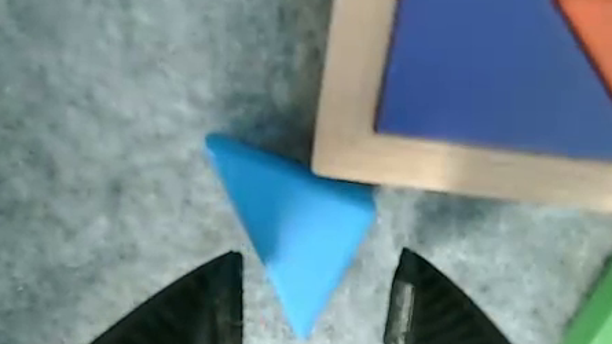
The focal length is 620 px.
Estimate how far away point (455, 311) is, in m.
0.105
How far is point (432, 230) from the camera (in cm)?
12.8
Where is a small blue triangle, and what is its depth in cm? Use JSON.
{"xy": [306, 223], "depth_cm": 11.7}
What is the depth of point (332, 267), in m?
0.121
